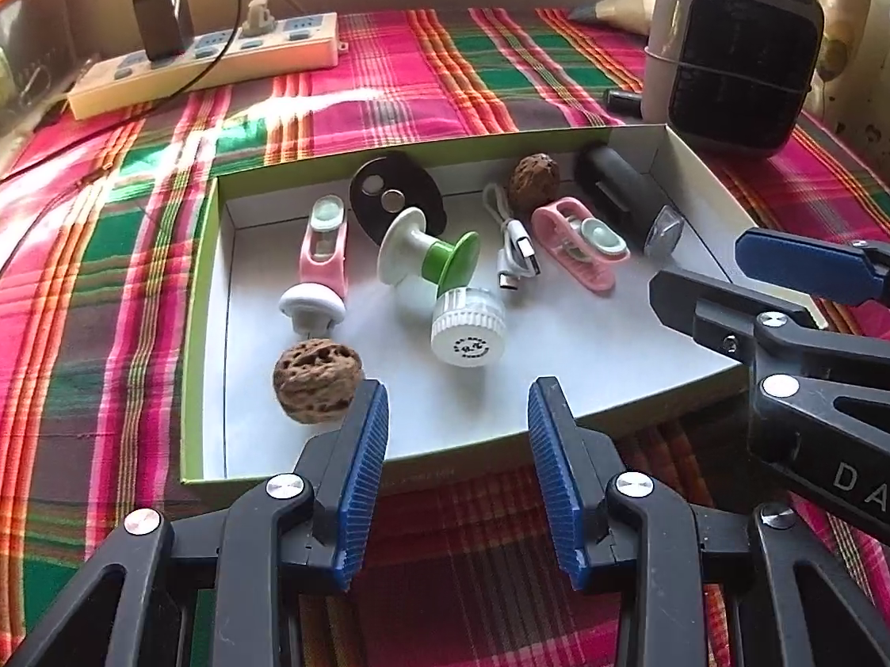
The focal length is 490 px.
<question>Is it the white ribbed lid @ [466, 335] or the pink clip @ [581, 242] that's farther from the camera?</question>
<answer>the pink clip</answer>
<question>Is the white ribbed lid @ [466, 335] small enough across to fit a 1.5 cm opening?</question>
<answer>no</answer>
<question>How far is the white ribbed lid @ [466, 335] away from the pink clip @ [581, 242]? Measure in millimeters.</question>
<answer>71 mm</answer>
